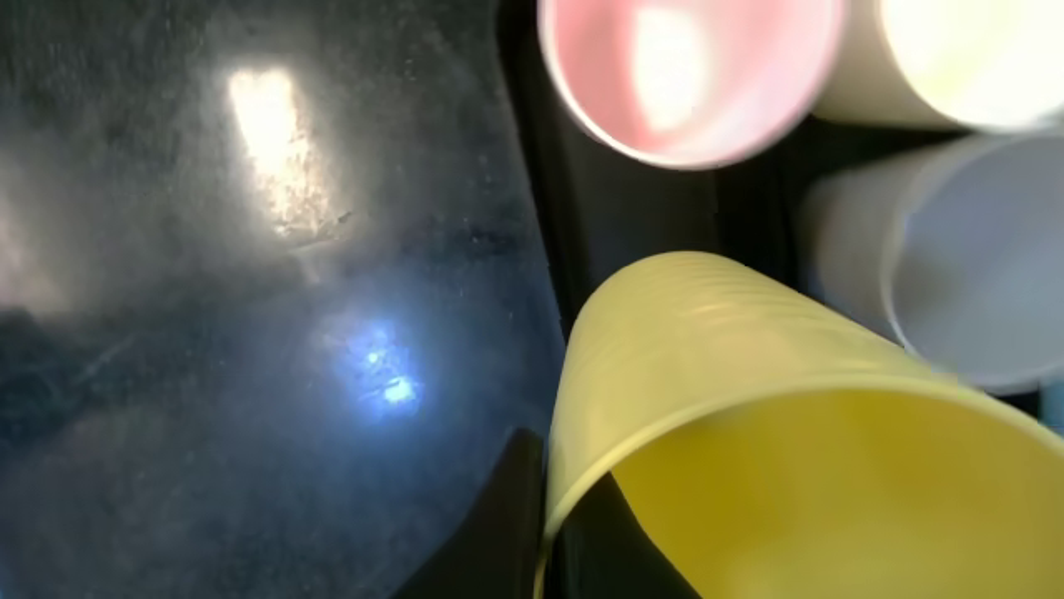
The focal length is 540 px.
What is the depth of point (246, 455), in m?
0.242
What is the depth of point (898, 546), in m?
0.093
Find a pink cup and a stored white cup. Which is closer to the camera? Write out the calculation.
Pink cup: at (689, 77), depth ≈ 21.5 cm
Stored white cup: at (933, 227), depth ≈ 15.6 cm
Comparison: 15.6 < 21.5
Closer to the camera: stored white cup
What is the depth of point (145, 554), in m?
0.250
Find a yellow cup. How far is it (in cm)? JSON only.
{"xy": [833, 476], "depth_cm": 10.5}
